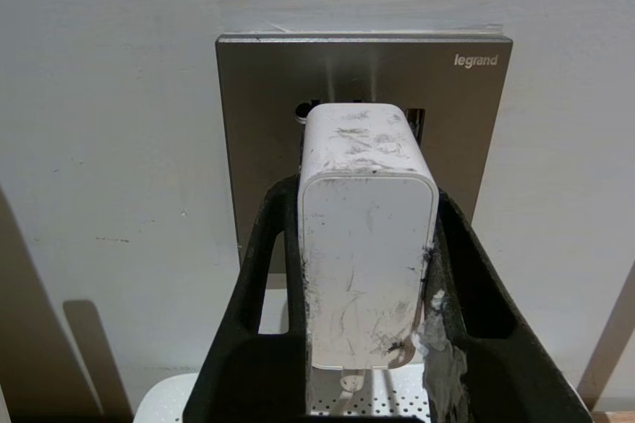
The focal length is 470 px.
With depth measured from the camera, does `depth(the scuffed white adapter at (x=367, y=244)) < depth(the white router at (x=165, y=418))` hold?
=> yes
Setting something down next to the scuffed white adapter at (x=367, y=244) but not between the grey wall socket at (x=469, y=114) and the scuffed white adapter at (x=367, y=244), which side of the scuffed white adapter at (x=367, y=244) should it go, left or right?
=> left
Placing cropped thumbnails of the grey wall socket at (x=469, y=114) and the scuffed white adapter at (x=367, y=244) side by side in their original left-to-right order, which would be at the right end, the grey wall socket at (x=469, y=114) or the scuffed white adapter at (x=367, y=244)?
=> the grey wall socket
